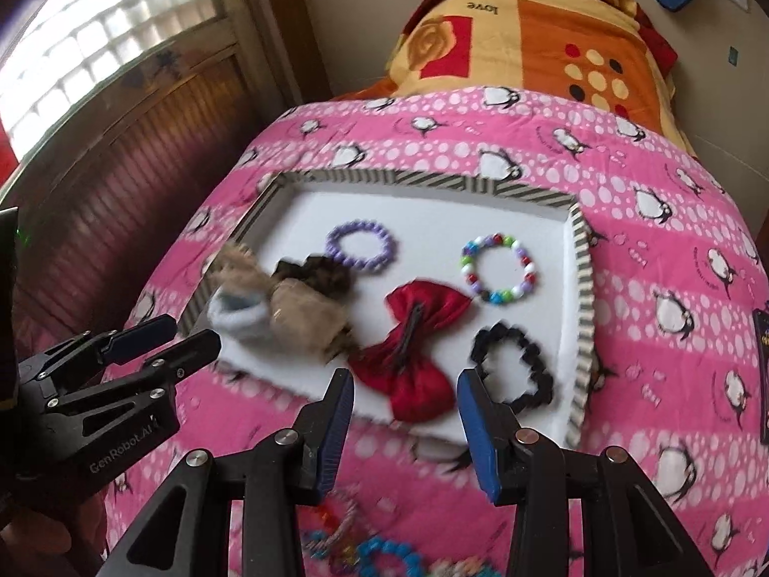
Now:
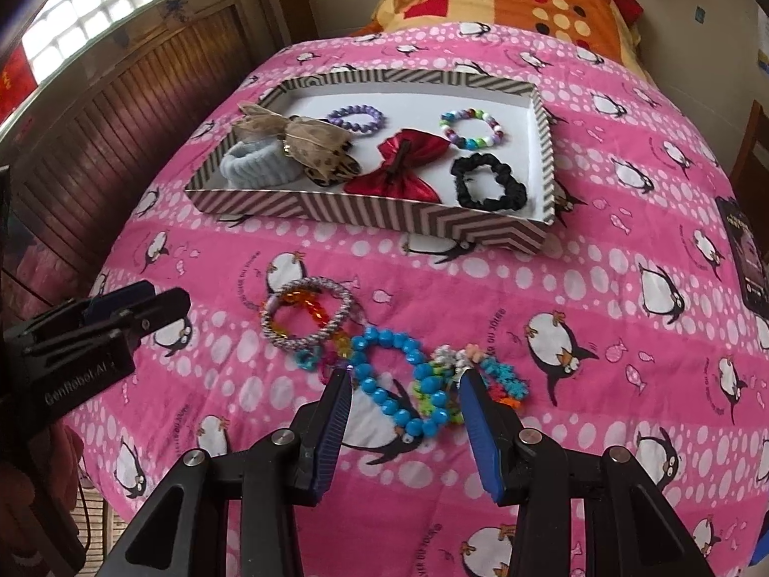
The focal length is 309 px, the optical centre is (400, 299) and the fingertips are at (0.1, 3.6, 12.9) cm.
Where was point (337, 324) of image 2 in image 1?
[342, 532]
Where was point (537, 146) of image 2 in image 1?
[574, 293]
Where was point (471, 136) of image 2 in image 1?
[497, 287]
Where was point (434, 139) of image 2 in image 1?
[452, 296]
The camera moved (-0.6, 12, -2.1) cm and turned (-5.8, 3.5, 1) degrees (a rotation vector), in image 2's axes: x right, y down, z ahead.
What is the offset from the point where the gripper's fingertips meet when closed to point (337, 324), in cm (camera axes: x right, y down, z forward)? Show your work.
In image 1: (342, 532)
Lens distortion: too large to triangulate
Estimated depth ≈ 18.9 cm
Right of the camera = (x - centre x) · depth / focal length = (337 - 400) · 18.9 / 309 = -3.9 cm
Down from the camera = (y - centre y) · depth / focal length = (324 - 299) · 18.9 / 309 = 1.5 cm
From the fingertips = (right, down, depth) - fingertips = (-3.9, 1.5, 18.9) - (0.1, 3.6, 12.9) = (-4.0, -2.1, 6.0) cm
Would the fingertips close on that exact spot? no
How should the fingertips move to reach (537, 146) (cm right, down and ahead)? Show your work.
In image 1: (574, 293)
Lens distortion: too large to triangulate
Estimated depth ≈ 24.3 cm
Right of the camera ≈ 12.9 cm
Down from the camera ≈ -14.4 cm
From the fingertips = (right, down, depth) - fingertips = (12.9, -14.4, 24.3) - (0.1, 3.6, 12.9) = (12.8, -18.0, 11.4) cm
Would the fingertips close on that exact spot? no
